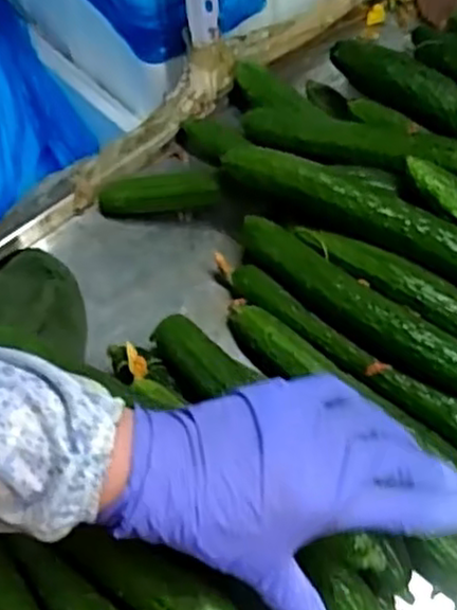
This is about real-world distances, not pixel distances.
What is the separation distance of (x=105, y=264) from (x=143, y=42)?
21.5 cm

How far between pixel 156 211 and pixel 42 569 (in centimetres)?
30.8

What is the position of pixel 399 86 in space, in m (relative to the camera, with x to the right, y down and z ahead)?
(0.136, -0.170, 0.607)

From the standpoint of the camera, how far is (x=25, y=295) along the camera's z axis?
1.941 ft

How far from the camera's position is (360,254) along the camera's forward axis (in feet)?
1.81

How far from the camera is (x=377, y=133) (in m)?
0.59

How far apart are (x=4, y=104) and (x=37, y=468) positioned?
711mm

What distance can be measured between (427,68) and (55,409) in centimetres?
41.1

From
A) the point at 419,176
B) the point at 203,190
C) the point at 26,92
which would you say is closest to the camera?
the point at 419,176

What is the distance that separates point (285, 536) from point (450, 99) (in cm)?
38.3

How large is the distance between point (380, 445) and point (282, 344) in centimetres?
17.6

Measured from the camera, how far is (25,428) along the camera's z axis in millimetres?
339

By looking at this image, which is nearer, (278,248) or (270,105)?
(278,248)

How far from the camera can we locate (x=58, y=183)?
0.66 metres

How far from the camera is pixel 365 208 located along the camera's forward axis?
53.3 centimetres

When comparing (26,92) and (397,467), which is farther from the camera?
(26,92)

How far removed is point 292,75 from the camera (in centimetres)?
75.2

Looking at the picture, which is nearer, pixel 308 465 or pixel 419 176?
pixel 308 465

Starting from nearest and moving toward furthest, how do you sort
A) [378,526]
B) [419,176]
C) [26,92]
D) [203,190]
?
[378,526] → [419,176] → [203,190] → [26,92]

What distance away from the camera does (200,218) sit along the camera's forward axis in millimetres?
652

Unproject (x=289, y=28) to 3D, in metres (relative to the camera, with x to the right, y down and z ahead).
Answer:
(0.060, -0.260, 0.750)

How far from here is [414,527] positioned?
0.36 m

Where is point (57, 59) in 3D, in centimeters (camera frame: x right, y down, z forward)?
(-18.1, -26.0, 87.1)
